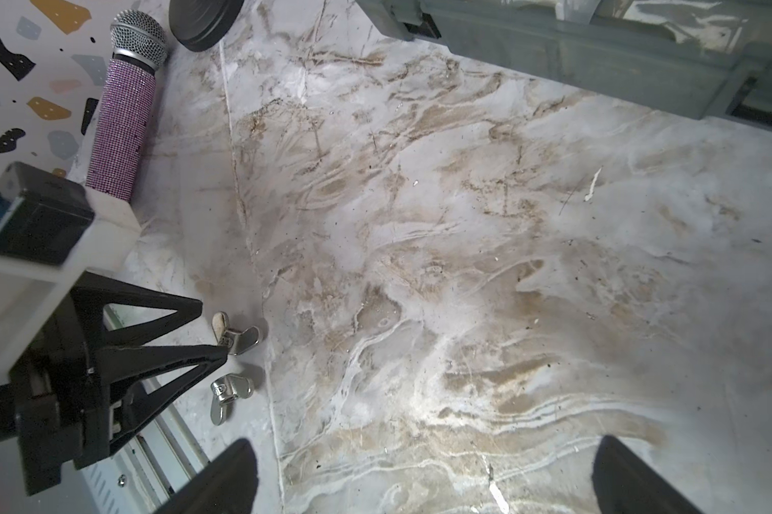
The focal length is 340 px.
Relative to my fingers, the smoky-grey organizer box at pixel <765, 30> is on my right.
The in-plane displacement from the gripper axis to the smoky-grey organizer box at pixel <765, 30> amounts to 16.2 centimeters right and 10.6 centimeters up.
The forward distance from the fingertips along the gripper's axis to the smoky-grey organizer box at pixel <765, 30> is 13.2 centimeters.
